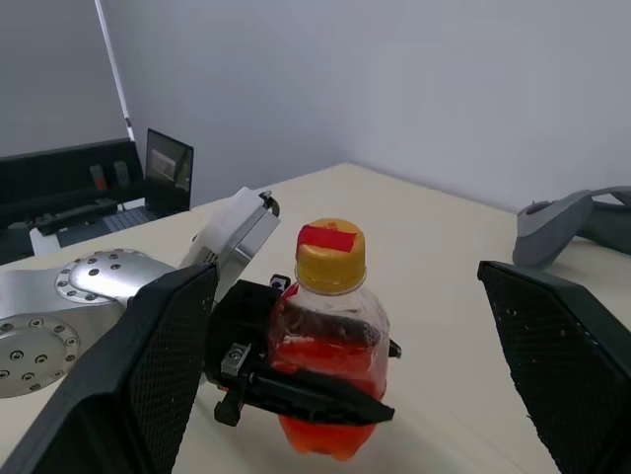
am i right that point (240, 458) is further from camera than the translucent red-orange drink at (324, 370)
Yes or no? Yes.
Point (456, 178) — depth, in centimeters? About 69.2 centimeters.
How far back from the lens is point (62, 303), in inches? About 7.7 inches.
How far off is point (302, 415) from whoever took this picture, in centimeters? About 18.9 centimeters.
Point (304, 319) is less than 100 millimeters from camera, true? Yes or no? No.
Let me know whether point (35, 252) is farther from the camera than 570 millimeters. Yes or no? Yes.
